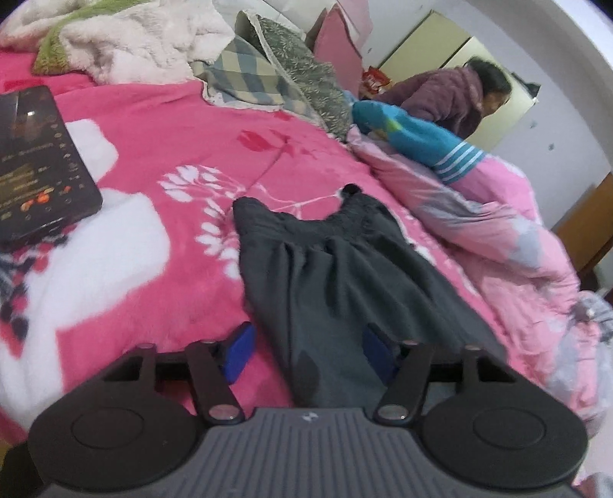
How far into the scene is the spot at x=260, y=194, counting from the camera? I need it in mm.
275 millimeters

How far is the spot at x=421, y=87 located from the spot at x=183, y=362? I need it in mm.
1093 millimeters

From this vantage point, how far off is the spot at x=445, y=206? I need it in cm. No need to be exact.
65 centimeters

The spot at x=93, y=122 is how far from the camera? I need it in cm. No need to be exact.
16 centimeters

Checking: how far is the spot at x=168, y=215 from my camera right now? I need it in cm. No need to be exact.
17 centimeters

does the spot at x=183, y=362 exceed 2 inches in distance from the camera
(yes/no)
yes

